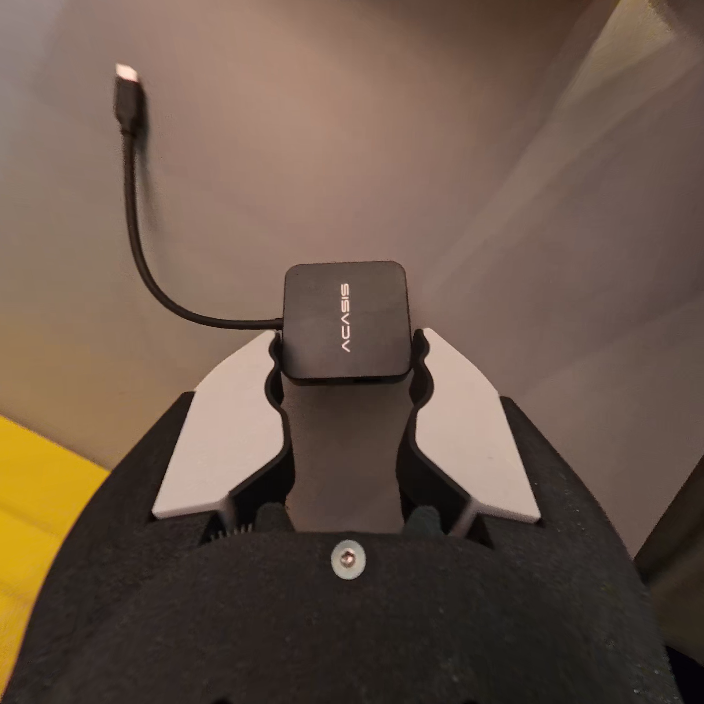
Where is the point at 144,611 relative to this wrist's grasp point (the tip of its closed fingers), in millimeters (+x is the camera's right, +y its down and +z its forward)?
(-29, 46, -101)

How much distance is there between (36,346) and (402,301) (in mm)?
211

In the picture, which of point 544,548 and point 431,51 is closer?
point 544,548

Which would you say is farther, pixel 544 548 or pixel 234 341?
pixel 234 341

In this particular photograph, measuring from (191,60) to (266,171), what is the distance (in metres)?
0.07

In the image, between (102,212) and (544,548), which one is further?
(102,212)

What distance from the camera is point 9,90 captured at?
0.521 feet

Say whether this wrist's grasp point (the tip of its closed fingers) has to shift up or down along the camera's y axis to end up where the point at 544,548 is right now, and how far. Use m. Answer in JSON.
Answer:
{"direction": "down", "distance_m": 0.045}

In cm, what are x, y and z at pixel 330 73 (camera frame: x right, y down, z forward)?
(-1.1, -15.0, 15.9)

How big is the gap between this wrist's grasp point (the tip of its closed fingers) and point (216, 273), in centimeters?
8.8

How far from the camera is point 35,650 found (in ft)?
0.14

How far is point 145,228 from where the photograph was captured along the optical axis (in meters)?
0.17

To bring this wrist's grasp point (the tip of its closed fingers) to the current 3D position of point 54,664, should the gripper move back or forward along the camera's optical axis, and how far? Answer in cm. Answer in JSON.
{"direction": "back", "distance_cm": 10.3}

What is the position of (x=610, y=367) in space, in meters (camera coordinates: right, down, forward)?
(0.153, 0.009, 0.175)

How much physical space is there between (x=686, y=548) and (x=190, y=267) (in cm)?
39.3

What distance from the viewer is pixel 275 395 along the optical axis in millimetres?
98

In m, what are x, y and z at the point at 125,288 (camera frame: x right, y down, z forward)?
(-0.130, -0.036, 0.169)

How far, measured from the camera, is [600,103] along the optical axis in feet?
0.53

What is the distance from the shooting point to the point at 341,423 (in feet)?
0.58

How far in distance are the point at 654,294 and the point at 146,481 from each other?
0.25 meters

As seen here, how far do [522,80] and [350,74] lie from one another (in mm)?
93

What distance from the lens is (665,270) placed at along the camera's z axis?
170 mm

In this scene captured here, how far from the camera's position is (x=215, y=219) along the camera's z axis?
16.6 cm

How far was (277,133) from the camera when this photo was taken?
16.2cm

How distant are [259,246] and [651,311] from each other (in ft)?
0.76
